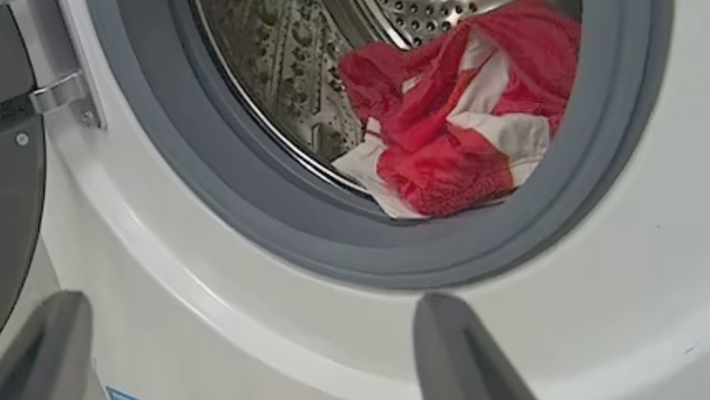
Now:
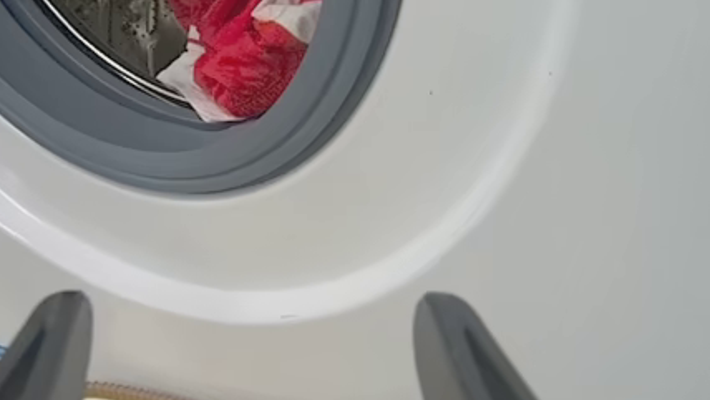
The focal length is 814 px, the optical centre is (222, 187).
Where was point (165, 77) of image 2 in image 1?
[341, 165]
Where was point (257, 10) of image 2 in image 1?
[453, 115]
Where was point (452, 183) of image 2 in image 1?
[669, 314]
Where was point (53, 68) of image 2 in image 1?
[243, 151]
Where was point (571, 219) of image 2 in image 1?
out of view
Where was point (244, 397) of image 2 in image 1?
out of view
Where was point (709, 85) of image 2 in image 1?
out of view
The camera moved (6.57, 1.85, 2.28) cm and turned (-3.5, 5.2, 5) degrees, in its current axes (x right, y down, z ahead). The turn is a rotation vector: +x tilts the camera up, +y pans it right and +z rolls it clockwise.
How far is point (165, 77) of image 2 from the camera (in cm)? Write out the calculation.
In image 1: (341, 165)
Lens distortion: small
Corrected for the turn = (341, 165) rotated by (3.5, -5.2, -5) degrees = (262, 109)
Disparity in x = 262 - 165 = 97 px
Pixels from centre = 262 - 222 = 40 px
Depth = (focal length × move right - pixels from centre × move ahead) / disparity = (814 × 6.57 - 40 × 2.28) / 97 = (5347.98 - 91.2) / 97 = 5256.78 / 97 = 54.2 cm
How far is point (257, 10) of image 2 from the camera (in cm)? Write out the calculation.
In image 1: (453, 115)
Lens distortion: small
Corrected for the turn = (453, 115) rotated by (3.5, -5.2, -5) degrees = (367, 50)
Disparity in x = 367 - 257 = 110 px
Pixels from centre = 367 - 222 = 145 px
Depth = (focal length × move right - pixels from centre × move ahead) / disparity = (814 × 6.57 - 145 × 2.28) / 110 = (5347.98 - 330.6) / 110 = 5017.38 / 110 = 45.6 cm
